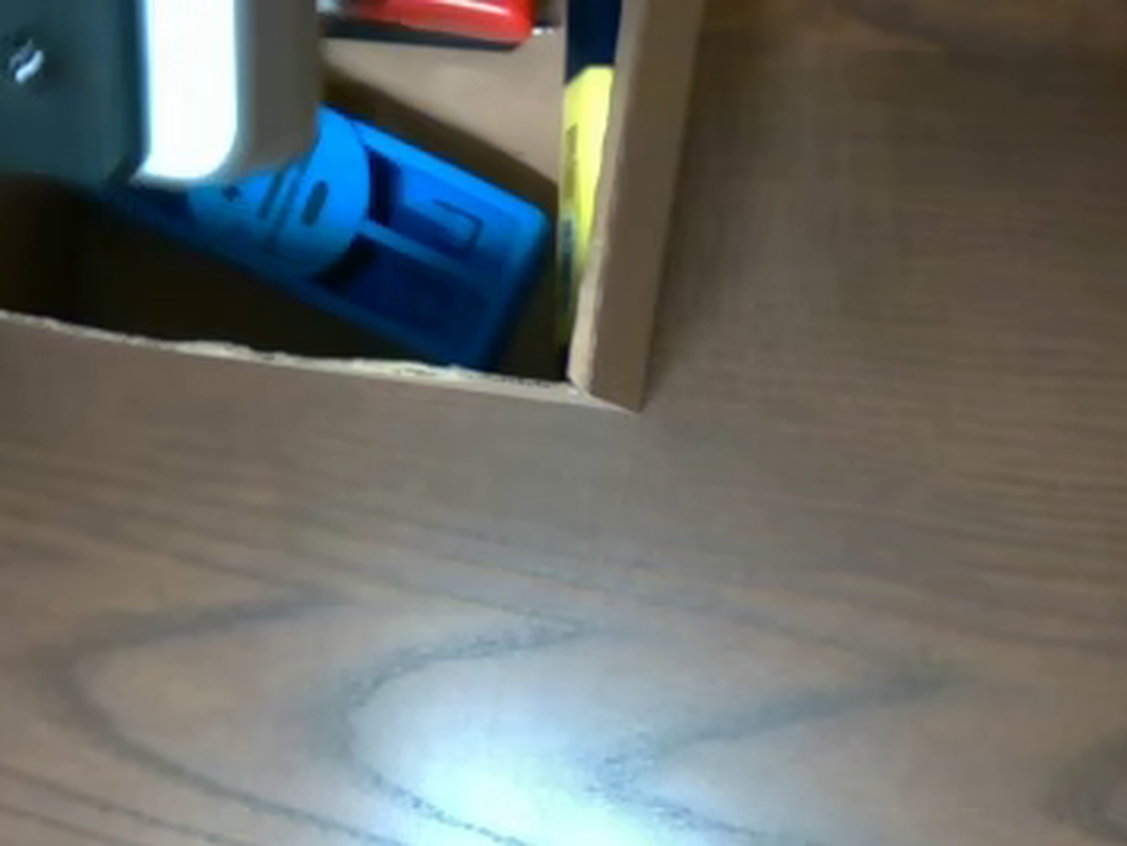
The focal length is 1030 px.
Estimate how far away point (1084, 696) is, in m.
0.306
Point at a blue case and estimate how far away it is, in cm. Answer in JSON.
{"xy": [370, 225], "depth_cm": 28.8}
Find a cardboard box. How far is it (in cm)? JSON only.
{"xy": [17, 254], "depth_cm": 30.0}
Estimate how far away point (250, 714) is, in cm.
33.5
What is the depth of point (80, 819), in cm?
34.5
